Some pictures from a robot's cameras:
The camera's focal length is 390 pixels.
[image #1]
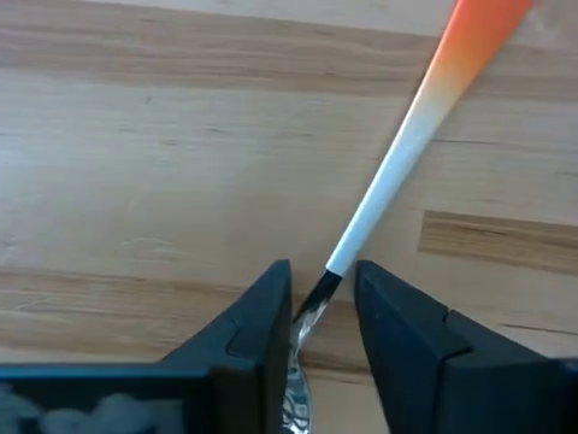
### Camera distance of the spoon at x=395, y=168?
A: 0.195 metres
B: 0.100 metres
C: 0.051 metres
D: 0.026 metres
B

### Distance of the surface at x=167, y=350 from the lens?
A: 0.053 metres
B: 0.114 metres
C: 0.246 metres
B

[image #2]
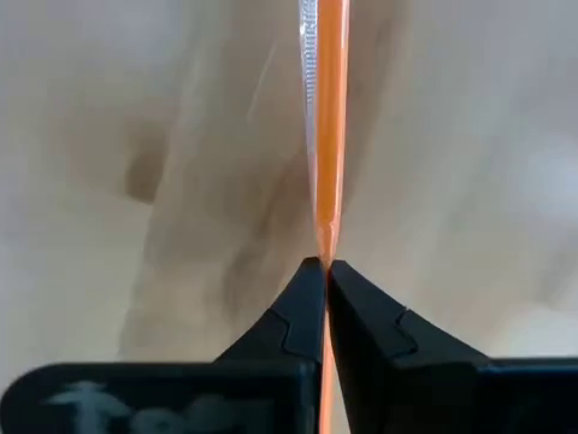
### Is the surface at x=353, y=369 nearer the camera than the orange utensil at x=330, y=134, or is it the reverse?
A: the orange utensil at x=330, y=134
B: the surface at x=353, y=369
B

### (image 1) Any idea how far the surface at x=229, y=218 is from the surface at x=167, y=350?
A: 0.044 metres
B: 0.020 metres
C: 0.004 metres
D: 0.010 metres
A

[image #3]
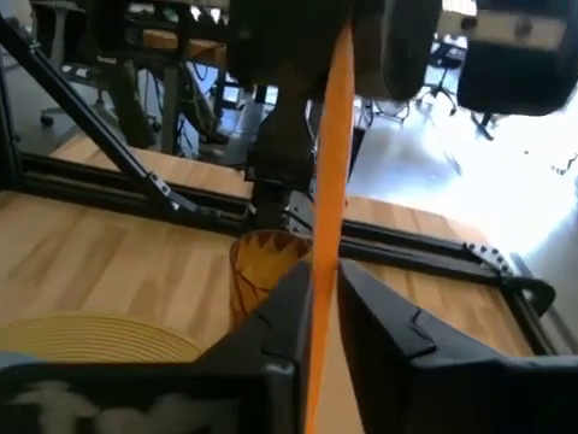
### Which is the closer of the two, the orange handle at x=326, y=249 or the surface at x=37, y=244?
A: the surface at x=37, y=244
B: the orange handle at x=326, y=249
B

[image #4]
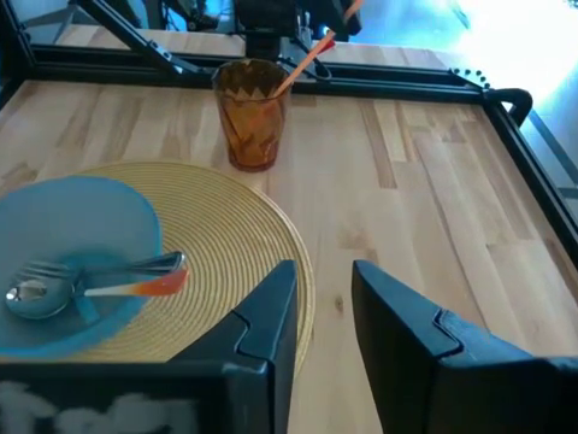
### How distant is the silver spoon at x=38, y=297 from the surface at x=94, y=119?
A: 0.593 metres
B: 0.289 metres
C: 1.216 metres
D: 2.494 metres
B

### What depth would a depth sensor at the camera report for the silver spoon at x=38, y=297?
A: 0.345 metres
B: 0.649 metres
A

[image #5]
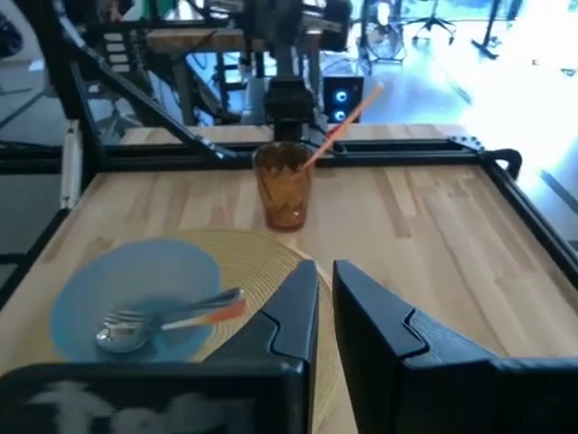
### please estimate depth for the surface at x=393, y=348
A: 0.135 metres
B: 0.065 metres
B

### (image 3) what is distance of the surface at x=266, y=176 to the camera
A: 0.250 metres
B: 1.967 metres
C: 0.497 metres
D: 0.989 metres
C

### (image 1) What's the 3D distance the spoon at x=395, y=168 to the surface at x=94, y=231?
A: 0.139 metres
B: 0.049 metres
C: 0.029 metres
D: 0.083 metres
D

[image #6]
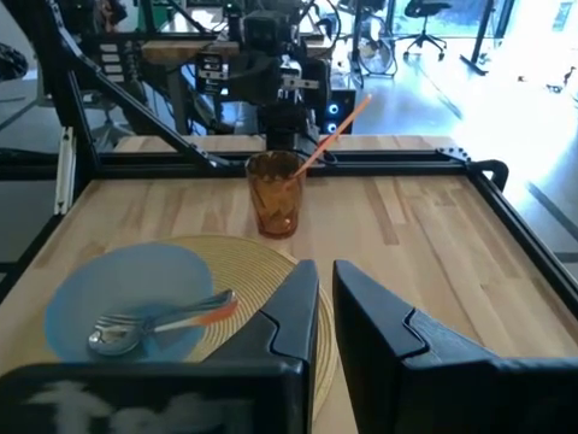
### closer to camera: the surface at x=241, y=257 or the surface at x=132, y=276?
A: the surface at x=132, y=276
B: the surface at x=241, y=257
A

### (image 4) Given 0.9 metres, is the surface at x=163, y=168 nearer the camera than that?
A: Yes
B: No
A

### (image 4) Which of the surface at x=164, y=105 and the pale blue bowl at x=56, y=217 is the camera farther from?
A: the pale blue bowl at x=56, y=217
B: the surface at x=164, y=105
B

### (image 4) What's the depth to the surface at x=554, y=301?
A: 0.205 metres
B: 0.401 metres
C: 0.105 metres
B

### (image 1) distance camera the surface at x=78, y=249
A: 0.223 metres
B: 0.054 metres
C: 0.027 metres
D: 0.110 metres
D

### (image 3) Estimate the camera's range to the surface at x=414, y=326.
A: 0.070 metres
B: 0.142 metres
A

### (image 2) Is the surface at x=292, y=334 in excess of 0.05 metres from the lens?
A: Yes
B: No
A

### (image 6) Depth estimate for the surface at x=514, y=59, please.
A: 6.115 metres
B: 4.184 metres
B

